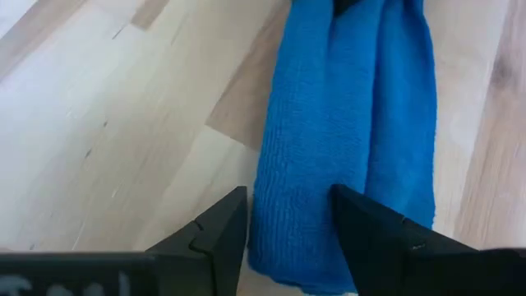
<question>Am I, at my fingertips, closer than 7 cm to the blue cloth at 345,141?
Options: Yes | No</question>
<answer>Yes</answer>
